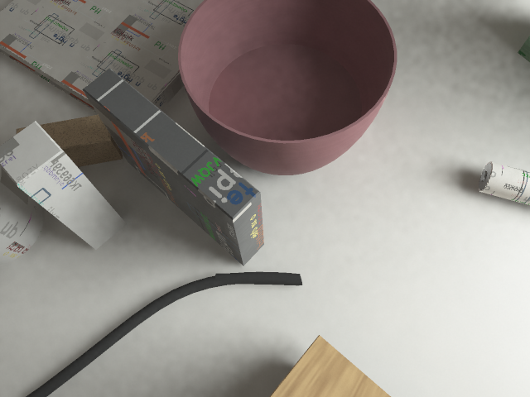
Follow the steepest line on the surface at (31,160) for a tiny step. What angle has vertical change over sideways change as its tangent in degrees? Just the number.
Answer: 0
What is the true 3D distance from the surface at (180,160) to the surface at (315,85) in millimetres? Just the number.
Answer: 151
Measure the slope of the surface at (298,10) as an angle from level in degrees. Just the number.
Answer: 81
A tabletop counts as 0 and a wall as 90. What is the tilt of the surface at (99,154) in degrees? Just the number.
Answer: 90
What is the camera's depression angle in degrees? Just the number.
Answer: 67
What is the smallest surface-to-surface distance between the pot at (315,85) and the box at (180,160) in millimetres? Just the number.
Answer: 21
